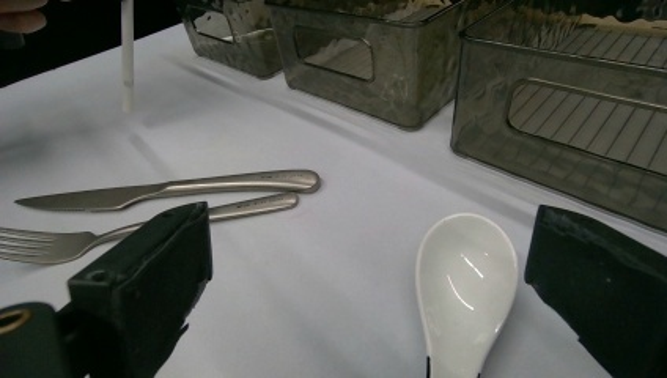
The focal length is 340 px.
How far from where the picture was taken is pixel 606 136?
0.21 m

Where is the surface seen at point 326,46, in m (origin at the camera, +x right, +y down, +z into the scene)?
(-0.006, -0.139, 0.334)

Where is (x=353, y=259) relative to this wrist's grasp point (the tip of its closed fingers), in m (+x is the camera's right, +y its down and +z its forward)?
(0.002, 0.030, 0.066)

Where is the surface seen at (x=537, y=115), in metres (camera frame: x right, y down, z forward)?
(0.144, -0.051, 0.239)

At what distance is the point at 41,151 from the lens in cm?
31.2

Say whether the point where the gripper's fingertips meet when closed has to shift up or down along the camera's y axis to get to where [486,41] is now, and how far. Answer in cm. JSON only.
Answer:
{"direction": "up", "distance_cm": 8.1}

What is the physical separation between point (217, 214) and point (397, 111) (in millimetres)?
142

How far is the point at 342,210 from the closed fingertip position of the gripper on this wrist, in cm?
9.3

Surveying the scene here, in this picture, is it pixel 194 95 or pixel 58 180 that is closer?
pixel 58 180

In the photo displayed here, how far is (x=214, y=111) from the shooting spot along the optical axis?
1.047 ft

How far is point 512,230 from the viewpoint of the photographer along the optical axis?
176 mm

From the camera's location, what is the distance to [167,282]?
0.07m

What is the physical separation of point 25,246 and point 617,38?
499 millimetres

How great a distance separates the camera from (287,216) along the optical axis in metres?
0.21

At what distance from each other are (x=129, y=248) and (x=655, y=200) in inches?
8.25

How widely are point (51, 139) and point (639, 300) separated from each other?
0.42 meters

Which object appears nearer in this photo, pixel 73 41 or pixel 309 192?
pixel 309 192

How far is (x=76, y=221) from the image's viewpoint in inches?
9.17

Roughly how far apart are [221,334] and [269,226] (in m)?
0.07

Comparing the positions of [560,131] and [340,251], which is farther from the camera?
[560,131]

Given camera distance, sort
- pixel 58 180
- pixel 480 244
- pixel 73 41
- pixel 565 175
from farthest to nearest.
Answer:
pixel 73 41
pixel 58 180
pixel 565 175
pixel 480 244

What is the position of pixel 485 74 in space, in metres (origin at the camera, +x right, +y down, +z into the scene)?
(0.081, -0.061, 0.181)

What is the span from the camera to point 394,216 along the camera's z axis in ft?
0.64

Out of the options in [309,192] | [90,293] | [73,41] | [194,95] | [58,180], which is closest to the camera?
[90,293]

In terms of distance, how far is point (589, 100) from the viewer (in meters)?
0.24

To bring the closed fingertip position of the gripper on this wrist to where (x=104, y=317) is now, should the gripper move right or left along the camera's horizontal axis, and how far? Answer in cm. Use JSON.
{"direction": "left", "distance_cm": 4.7}

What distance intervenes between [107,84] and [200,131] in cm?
20.7
